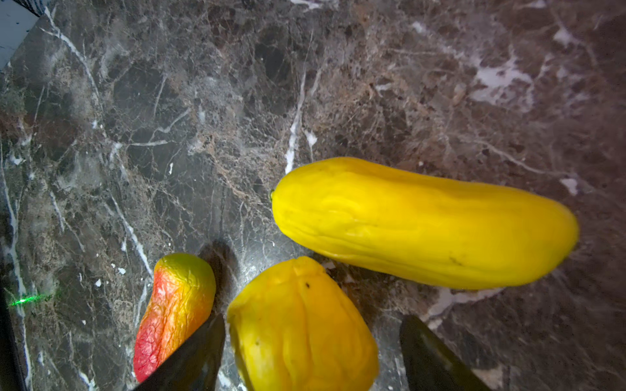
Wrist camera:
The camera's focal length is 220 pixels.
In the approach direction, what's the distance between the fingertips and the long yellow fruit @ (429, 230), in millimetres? Approximately 6 millimetres.
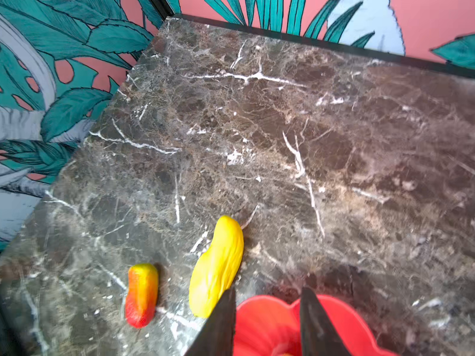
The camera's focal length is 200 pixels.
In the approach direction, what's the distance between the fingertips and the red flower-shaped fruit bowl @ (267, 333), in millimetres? Approximately 81 millimetres.
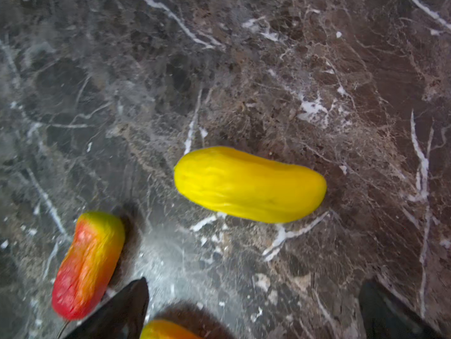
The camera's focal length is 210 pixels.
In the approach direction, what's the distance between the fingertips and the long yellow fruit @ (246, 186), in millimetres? Approximately 68 millimetres.
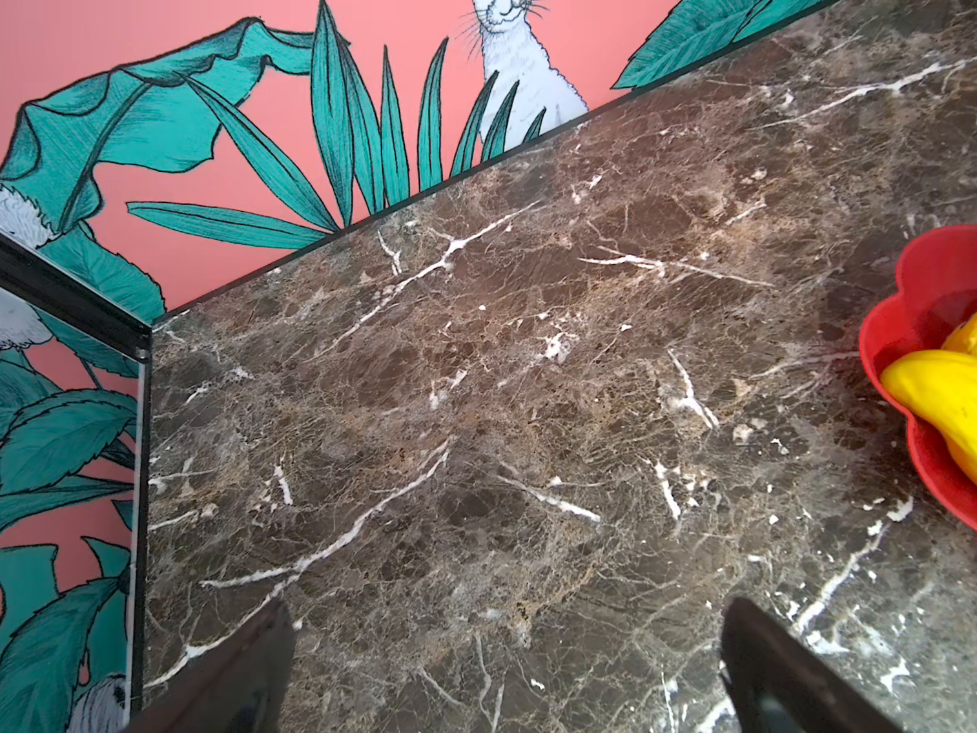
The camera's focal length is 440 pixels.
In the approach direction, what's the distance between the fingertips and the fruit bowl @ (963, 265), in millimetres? Approximately 235 millimetres.
